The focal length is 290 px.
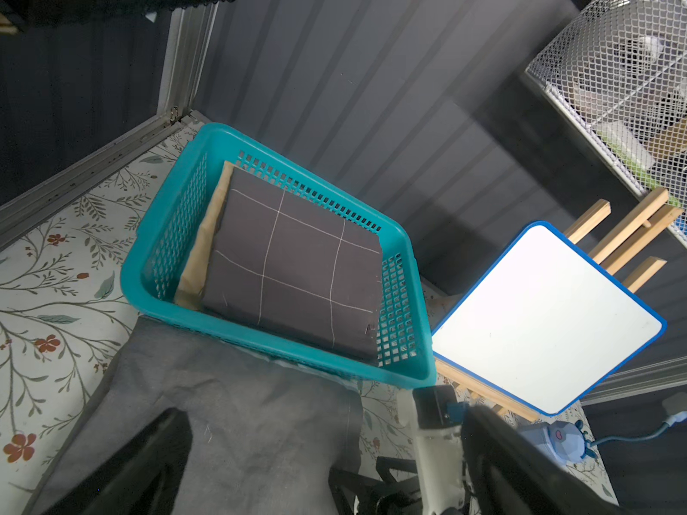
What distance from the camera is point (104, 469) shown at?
6.4cm

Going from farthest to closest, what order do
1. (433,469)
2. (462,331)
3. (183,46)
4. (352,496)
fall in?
(183,46) > (462,331) > (352,496) > (433,469)

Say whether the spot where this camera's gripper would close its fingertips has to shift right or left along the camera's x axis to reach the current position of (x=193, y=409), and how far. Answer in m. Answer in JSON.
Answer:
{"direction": "left", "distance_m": 0.134}

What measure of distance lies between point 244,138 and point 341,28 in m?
0.223

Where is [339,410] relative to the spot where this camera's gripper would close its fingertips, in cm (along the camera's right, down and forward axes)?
(0.1, 11.7, 24.2)

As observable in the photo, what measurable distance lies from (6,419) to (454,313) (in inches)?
17.97

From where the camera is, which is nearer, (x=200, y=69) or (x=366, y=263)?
(x=366, y=263)

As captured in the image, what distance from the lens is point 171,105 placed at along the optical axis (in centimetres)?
50.9

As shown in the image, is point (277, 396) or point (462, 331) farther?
point (462, 331)

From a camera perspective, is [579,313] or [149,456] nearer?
[149,456]

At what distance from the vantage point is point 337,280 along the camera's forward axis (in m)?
0.402

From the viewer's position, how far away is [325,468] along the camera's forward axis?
0.994 feet

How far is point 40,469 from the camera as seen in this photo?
0.671 ft

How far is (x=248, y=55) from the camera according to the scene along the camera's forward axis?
473 millimetres

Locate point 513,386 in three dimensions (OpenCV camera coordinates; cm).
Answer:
(25.7, 18.4, 46.1)

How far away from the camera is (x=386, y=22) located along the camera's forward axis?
0.420 meters

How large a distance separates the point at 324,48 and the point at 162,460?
0.521 meters

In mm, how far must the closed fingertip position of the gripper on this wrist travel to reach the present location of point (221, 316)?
227

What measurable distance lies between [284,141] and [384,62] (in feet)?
0.723

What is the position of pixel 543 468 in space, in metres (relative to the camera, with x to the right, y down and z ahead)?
(0.044, 0.044, 0.068)

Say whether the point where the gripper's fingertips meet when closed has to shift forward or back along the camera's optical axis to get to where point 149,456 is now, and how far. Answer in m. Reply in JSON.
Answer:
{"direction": "back", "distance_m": 0.023}

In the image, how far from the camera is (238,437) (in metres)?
0.274

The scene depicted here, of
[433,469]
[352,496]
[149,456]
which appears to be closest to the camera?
[149,456]

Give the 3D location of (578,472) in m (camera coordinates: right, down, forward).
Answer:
(0.466, 0.402, 0.614)

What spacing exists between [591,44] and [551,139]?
175 mm

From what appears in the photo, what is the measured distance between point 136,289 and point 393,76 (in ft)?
1.481

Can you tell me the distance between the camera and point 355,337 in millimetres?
383
